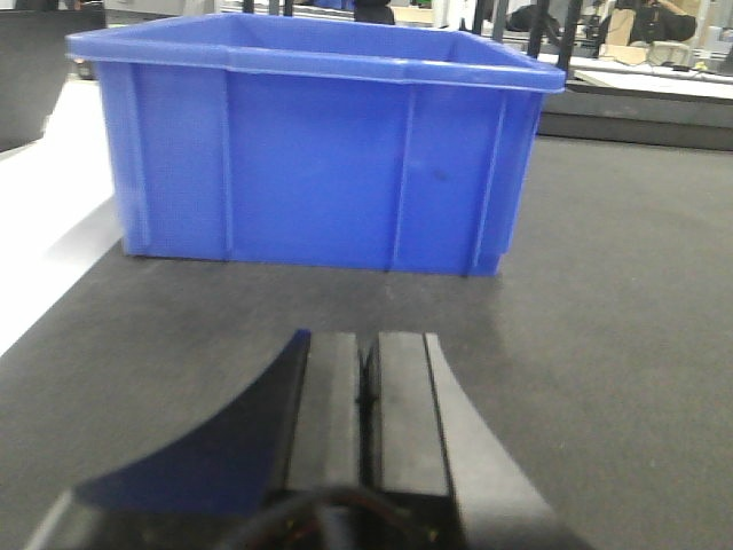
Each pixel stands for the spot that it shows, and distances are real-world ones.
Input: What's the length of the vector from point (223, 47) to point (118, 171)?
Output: 129 mm
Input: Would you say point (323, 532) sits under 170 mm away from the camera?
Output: yes
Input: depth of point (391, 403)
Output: 96 mm
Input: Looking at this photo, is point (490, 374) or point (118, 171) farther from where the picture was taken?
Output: point (118, 171)
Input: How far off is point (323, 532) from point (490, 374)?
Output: 308 mm
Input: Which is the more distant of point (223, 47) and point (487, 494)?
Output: point (223, 47)
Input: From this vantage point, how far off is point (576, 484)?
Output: 281 mm
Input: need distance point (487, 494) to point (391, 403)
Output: 26 mm
